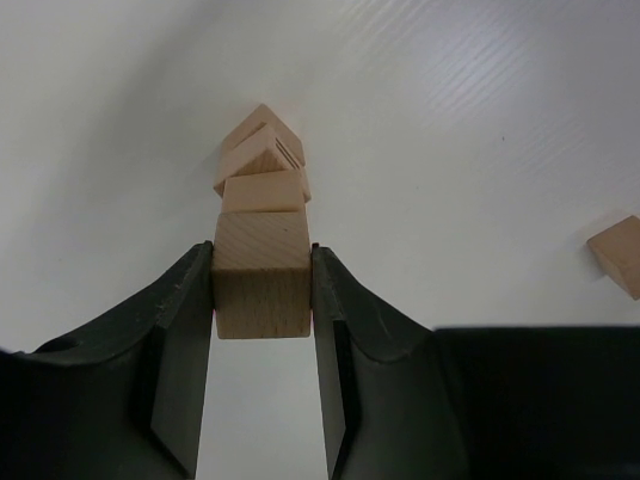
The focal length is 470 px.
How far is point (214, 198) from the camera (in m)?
0.26
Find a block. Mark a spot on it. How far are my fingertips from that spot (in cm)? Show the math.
Where the fingertips would meet: at (262, 253), depth: about 14.9 cm
Block: at (262, 253), depth: about 13.4 cm
Ahead = object depth - fingertip depth = 13.4 - 14.9 = -1.5 cm
Right of the fingertips: about 0.1 cm
Down from the fingertips: about -0.2 cm
Total distance = sqrt(ahead^2 + right^2 + down^2) = sqrt((-1.5)^2 + 0.1^2 + (-0.2)^2) = 1.5 cm
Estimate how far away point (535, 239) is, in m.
0.28
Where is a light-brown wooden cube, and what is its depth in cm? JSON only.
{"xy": [262, 117], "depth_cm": 22.1}
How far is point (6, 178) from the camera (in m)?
0.25
